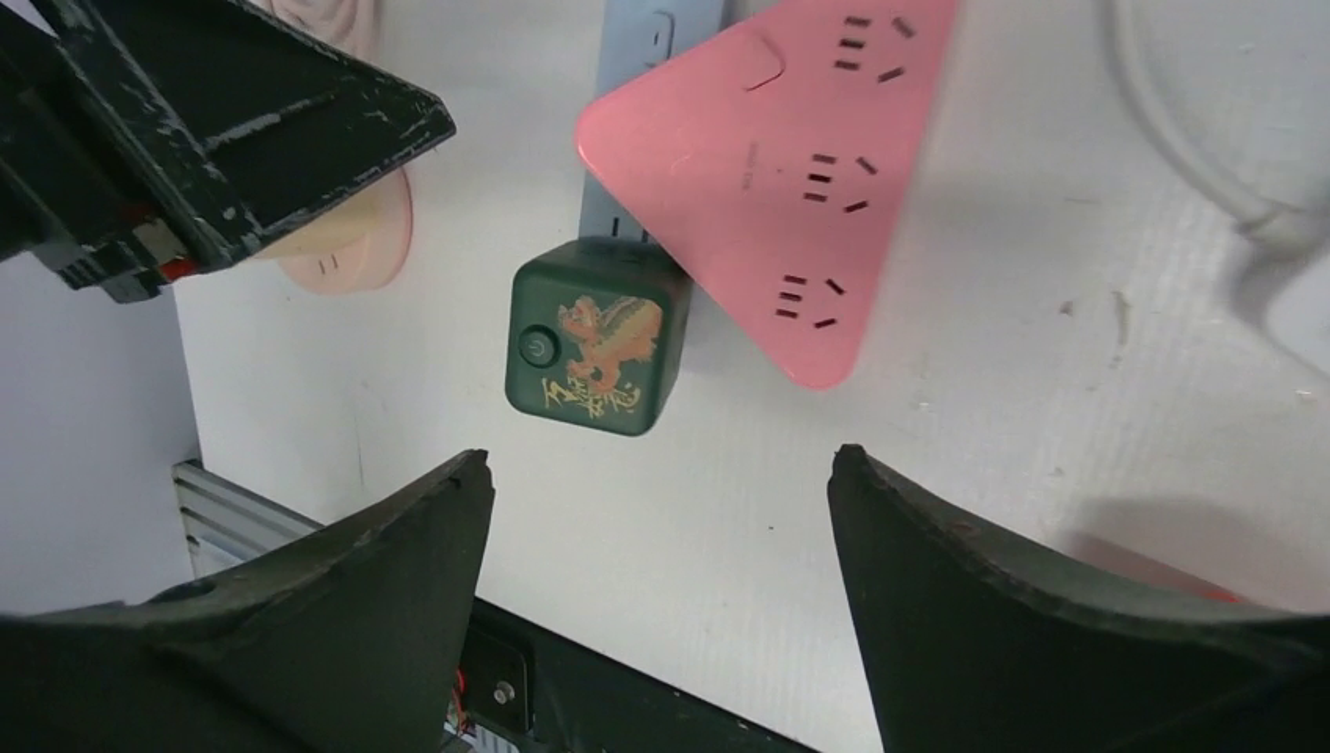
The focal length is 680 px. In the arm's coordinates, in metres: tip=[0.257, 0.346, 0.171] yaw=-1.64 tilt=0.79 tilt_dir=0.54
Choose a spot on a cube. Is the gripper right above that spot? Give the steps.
Cube: pixel (596, 336)
Going straight down, the gripper lands at: (822, 352)
Error right in the image ≈ -0.059 m
Error up in the image ≈ 0.011 m
Image right, in the arm's axes = (cos(yaw), sin(yaw)) = (cos(-1.64), sin(-1.64)) = (-0.069, -0.998)
Image up, in the arm's axes = (-sin(yaw), cos(yaw)) = (0.998, -0.069)
Move = error right × image right + error up × image up = -0.059 × (-0.069, -0.998) + 0.011 × (0.998, -0.069) = (0.015, 0.058) m
Target = tip + move = (0.257, 0.346) + (0.015, 0.058) = (0.272, 0.404) m
Length of the move = √(0.015² + 0.058²) = 0.060 m
Lined up (within 0.02 m)? 0.060 ≥ 0.02, so no
